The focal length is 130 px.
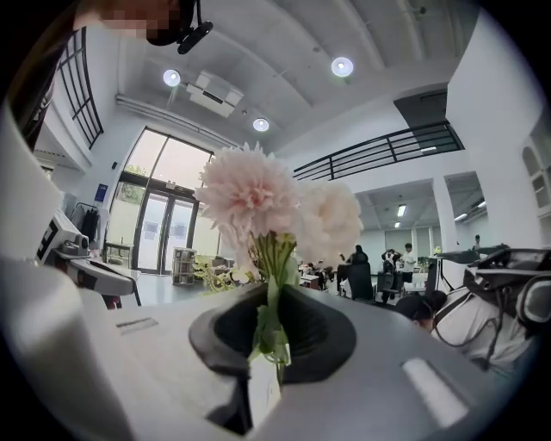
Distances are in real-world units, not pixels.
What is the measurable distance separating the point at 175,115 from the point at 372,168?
587.1 centimetres

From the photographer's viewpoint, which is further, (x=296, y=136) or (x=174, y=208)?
(x=296, y=136)

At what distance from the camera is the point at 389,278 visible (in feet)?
9.243

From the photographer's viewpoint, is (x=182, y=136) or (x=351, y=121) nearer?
(x=351, y=121)

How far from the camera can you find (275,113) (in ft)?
13.726

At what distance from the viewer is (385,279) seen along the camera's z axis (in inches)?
115.71

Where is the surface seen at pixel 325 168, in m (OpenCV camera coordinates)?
(1.385, -1.486, 3.426)

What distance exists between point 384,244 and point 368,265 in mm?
5569

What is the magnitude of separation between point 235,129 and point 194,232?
4.345 meters

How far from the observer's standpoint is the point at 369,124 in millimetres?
2573

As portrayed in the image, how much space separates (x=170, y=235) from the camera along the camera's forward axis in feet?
11.041

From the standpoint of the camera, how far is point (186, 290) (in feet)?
8.288

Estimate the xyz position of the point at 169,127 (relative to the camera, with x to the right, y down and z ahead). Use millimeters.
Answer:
(-3608, -3156, 3061)

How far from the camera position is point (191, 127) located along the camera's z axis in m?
3.438

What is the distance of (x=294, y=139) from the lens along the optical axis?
451.2 cm

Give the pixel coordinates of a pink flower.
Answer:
(247, 196)

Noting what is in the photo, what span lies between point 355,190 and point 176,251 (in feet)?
15.232

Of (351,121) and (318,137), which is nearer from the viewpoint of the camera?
(351,121)
